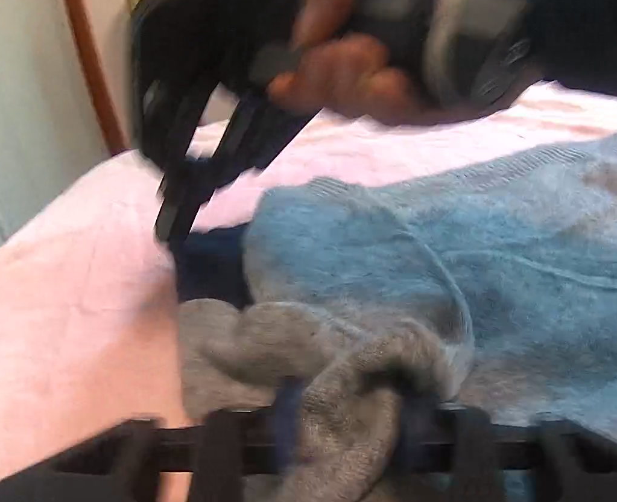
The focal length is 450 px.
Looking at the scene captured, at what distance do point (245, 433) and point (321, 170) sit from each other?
0.352 meters

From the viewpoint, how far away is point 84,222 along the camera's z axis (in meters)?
0.457

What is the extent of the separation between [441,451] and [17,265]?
1.519 ft

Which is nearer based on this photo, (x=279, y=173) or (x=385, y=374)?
(x=385, y=374)

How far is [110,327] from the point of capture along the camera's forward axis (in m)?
0.271

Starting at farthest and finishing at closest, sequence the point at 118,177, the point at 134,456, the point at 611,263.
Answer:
the point at 118,177, the point at 611,263, the point at 134,456

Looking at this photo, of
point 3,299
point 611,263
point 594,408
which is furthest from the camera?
point 3,299

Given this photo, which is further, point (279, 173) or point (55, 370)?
point (279, 173)

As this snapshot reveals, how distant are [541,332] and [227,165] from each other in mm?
186

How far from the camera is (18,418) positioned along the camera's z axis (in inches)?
8.32

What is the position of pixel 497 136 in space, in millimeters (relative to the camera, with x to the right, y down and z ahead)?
(183, -115, 411)

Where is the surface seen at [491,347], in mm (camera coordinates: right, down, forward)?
(71, 37, 164)

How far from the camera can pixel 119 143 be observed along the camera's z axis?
1.465 meters

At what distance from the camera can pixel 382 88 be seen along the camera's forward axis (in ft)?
0.474

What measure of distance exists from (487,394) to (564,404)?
2.8 centimetres

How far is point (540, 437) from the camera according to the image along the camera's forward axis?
0.079 metres

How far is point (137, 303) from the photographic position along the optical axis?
290 millimetres

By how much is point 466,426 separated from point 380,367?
4.7 centimetres

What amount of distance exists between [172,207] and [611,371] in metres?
0.237

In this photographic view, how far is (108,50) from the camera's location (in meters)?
1.339

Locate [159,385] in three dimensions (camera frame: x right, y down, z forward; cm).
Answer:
(-7.6, 6.6, 21.4)

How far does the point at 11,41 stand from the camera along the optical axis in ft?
2.972

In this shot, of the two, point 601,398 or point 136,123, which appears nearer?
point 601,398
